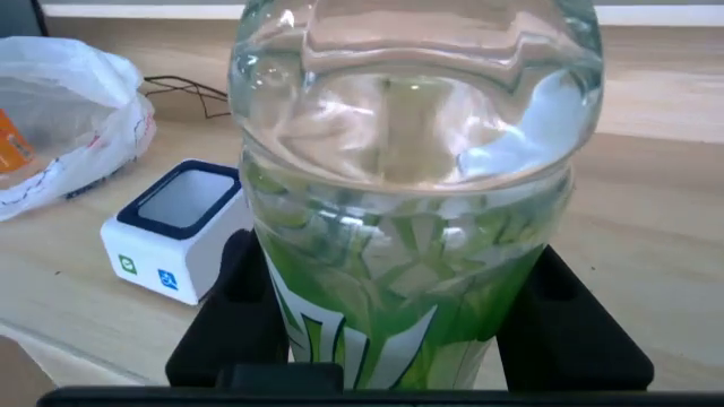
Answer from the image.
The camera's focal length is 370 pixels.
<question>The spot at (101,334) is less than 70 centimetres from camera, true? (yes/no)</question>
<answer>Yes.</answer>
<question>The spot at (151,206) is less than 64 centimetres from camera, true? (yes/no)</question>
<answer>Yes.</answer>
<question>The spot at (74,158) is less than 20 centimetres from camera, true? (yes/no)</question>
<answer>No.</answer>
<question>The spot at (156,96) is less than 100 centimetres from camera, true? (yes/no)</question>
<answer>Yes.</answer>
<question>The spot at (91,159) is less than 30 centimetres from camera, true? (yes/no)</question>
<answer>No.</answer>
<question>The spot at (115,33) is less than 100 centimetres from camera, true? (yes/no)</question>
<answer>Yes.</answer>
